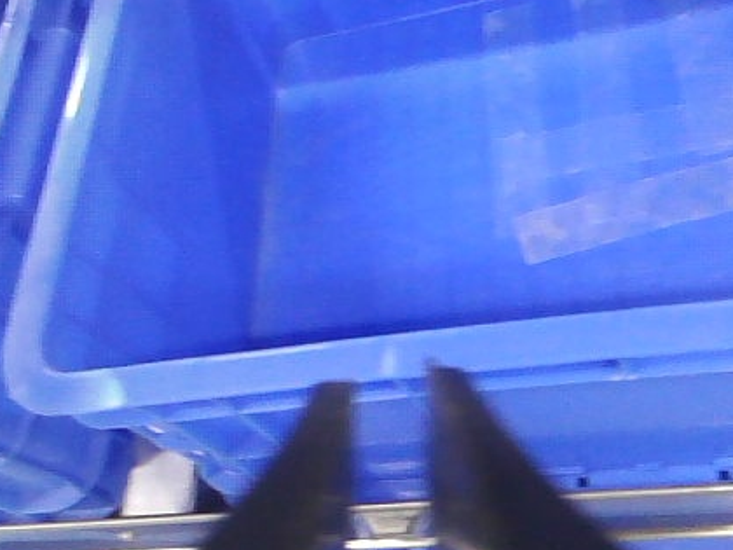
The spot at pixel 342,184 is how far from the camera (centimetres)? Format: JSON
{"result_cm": 51.3}

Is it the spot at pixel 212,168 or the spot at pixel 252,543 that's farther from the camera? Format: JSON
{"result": "spot at pixel 212,168"}

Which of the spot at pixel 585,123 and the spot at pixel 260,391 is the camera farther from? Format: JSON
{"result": "spot at pixel 585,123"}

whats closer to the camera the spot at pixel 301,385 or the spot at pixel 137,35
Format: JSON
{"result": "spot at pixel 301,385"}

